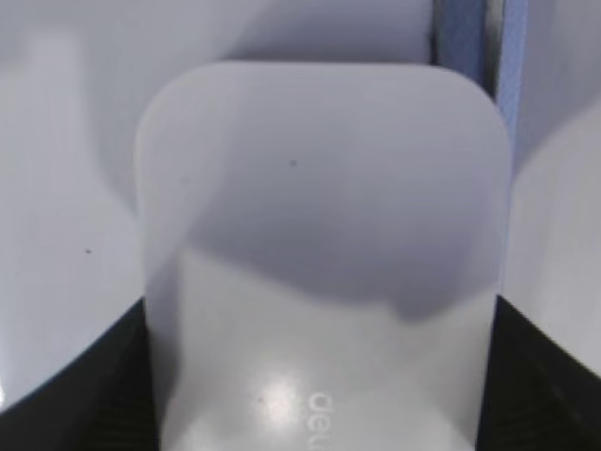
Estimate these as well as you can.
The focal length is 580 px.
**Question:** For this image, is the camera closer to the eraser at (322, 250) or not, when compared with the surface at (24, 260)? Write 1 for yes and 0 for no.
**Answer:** 1

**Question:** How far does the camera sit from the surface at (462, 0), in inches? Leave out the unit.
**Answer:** 4.4

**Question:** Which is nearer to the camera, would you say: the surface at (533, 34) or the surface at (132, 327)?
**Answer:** surface at (132, 327)

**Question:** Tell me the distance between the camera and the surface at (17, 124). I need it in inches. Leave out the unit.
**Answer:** 4.9

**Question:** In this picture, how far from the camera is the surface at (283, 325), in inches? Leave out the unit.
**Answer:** 4.2

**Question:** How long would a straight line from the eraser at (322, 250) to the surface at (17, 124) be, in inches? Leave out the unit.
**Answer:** 2.8

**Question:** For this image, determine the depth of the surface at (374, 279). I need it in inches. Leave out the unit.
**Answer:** 4.1

